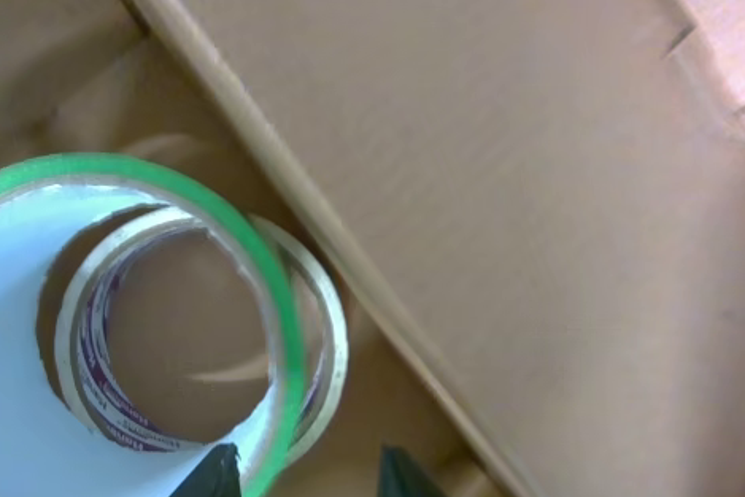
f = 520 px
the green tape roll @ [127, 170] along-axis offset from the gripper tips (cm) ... 3.5
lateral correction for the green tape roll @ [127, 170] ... left
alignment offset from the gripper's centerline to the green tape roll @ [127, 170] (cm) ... 3.8 to the left, then 4.7 up
